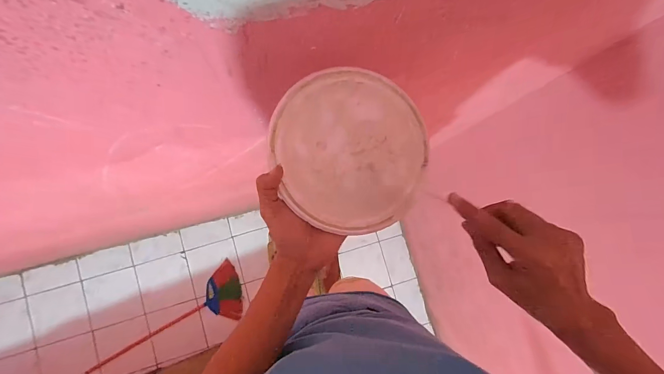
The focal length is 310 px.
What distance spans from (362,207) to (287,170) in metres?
0.090

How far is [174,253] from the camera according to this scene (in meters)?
2.062

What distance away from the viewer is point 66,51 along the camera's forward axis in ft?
0.863

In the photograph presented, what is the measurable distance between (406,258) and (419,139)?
1936 mm

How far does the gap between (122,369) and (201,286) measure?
705 mm

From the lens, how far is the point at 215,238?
2.092 meters

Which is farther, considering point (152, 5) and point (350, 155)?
point (350, 155)

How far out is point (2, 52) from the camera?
0.245m

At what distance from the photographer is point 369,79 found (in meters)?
0.341

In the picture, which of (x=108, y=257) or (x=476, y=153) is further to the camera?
(x=108, y=257)

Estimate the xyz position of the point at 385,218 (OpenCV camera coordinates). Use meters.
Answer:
(0.058, 0.035, 0.341)

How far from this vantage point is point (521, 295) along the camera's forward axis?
0.292 metres

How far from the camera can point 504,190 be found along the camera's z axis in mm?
1003

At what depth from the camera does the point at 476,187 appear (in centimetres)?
108.9

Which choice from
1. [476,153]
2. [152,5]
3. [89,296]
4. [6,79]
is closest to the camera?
[152,5]

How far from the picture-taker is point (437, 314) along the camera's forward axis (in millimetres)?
2078

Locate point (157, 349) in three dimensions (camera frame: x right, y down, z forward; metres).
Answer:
(-1.147, 1.064, 2.054)

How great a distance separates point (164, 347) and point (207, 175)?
1839mm

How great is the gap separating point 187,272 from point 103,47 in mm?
2076

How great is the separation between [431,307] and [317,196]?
208.3 centimetres

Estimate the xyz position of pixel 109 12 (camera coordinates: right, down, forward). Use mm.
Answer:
(-167, -131, 235)

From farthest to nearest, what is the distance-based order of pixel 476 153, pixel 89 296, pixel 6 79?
pixel 89 296
pixel 476 153
pixel 6 79

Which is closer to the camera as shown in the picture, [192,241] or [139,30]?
[139,30]
